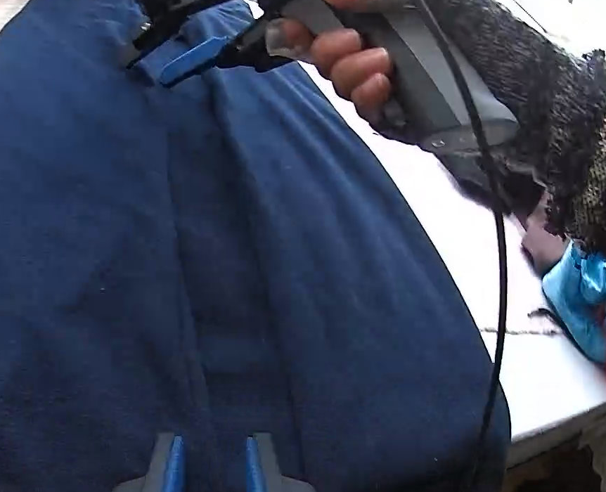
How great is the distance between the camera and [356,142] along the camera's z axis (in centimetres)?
31.3

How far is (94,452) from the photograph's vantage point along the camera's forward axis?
0.10m

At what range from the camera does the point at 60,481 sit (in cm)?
9.2

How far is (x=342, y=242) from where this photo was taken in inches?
8.85

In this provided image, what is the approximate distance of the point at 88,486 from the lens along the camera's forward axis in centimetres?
9.6

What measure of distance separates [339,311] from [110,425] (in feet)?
0.36

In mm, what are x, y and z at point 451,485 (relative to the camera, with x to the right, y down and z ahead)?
(77, 108, 176)

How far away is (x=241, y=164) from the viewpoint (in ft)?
0.77

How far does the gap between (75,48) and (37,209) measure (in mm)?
172

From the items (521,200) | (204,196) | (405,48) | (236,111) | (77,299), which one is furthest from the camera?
(521,200)

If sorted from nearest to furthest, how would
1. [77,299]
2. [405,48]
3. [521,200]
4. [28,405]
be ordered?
[28,405]
[77,299]
[405,48]
[521,200]

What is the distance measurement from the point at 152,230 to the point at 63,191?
1.63 inches

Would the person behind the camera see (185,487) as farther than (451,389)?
No

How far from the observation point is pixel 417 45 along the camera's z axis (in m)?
0.16

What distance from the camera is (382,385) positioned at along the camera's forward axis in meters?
0.17

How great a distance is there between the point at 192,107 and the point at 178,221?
0.11 meters

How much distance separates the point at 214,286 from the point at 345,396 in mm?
68

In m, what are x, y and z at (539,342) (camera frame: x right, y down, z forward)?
(0.191, 0.065, 0.301)

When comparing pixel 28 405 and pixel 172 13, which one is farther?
pixel 172 13

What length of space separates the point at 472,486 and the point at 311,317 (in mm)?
123

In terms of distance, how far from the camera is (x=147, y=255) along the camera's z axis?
158 mm

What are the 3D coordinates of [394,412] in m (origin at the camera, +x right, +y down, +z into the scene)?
(0.040, 0.067, 0.169)

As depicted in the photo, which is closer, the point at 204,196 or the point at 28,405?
the point at 28,405
